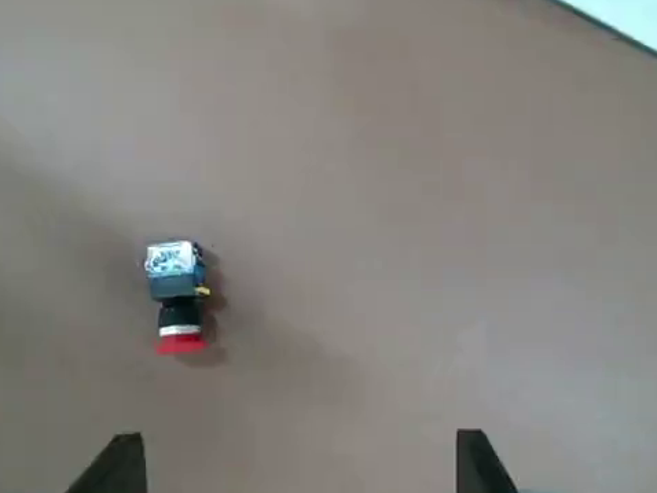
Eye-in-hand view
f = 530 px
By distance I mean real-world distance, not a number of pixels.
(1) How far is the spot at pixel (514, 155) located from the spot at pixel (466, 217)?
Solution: about 2.3 inches
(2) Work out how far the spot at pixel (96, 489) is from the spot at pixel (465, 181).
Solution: about 13.0 inches
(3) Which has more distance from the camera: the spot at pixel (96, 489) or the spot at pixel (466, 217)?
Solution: the spot at pixel (466, 217)
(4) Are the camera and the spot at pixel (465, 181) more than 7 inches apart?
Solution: yes
